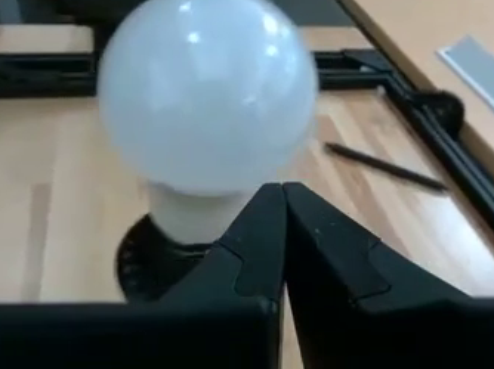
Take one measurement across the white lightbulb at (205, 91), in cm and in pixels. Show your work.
Real size ~ 5.6 cm
Endpoints: (134, 167), (280, 12)
Size in the image = sqrt((280 - 134)**2 + (167 - 12)**2) = 213 px
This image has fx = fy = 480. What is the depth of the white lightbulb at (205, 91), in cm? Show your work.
Depth = focal length * real size / size in the image = 480 * 5.6 / 213 = 12.6 cm
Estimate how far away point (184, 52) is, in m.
0.117
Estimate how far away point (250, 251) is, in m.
0.072
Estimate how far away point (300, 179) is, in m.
0.503
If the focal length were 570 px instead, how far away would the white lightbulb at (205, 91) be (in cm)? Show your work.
Depth = focal length * real size / size in the image = 570 * 5.6 / 213 = 15.0 cm
